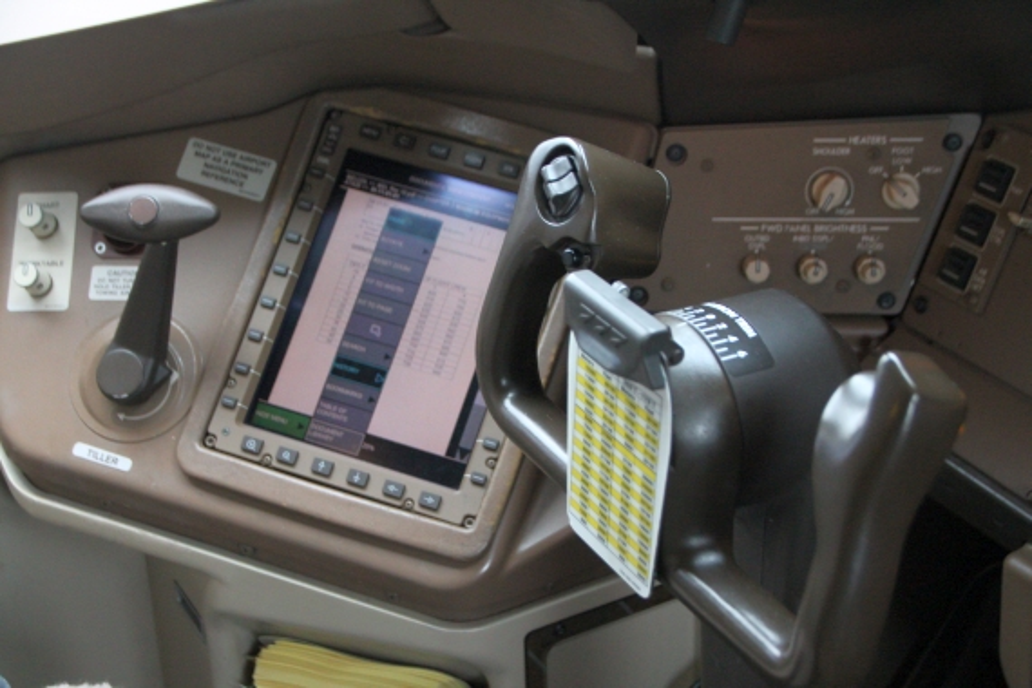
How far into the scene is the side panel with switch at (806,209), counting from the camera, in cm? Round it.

roughly 108 centimetres

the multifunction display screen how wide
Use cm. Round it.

roughly 14 centimetres

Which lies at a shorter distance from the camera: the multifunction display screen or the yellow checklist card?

the yellow checklist card

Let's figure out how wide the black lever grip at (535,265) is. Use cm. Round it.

roughly 8 centimetres

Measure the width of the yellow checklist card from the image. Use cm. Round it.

roughly 5 centimetres

